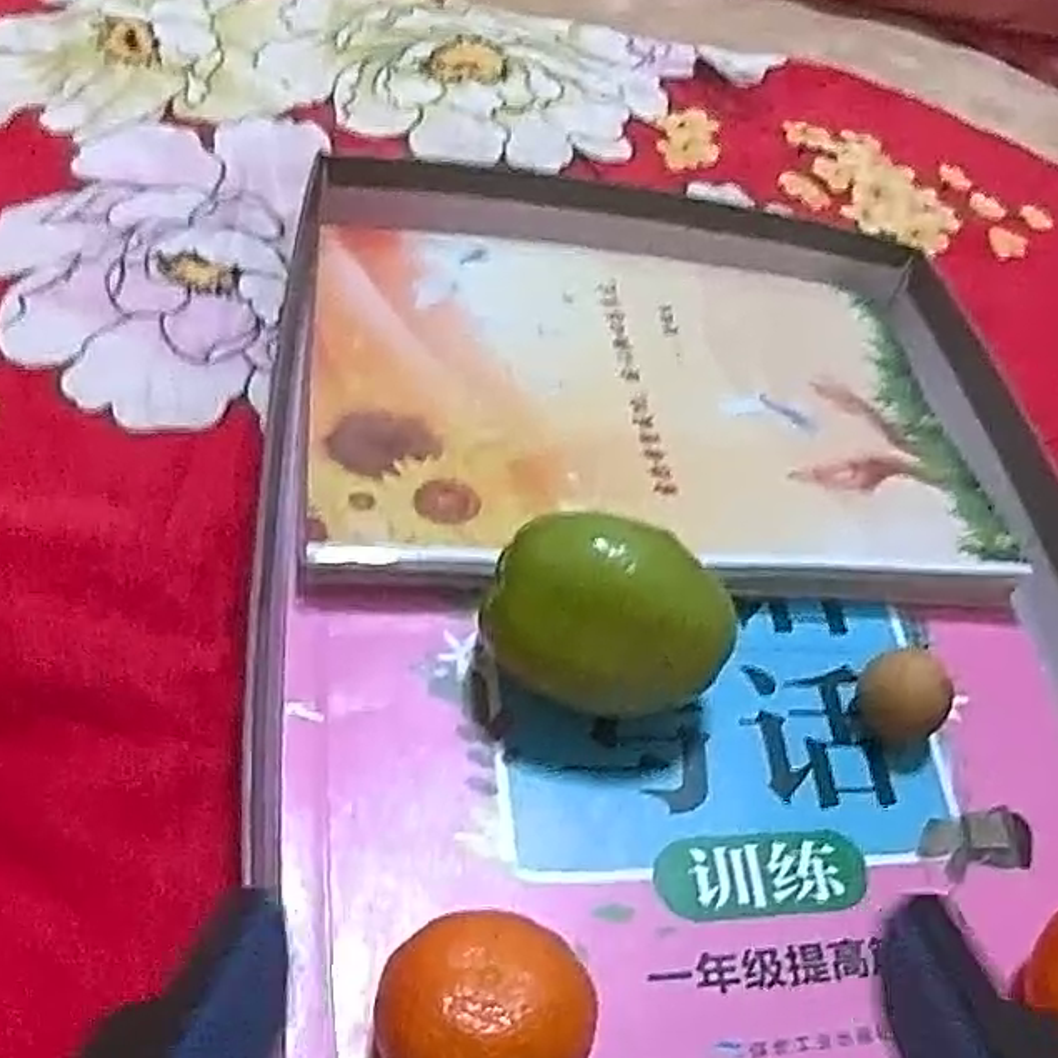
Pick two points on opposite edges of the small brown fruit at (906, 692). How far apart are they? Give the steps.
True span ≈ 2.6 cm
Edges: (861, 733), (940, 663)
Span in the image = √((940 − 861)² + (733 − 663)²) = 106 px
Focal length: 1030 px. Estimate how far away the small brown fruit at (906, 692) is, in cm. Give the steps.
Distance = focal length × true span / span in the image = 1030 × 2.6 / 106 = 25.3 cm
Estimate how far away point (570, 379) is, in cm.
28.9
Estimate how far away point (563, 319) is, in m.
0.30
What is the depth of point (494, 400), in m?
0.28
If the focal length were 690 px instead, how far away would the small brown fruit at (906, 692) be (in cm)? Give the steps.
Distance = focal length × true span / span in the image = 690 × 2.6 / 106 = 16.9 cm
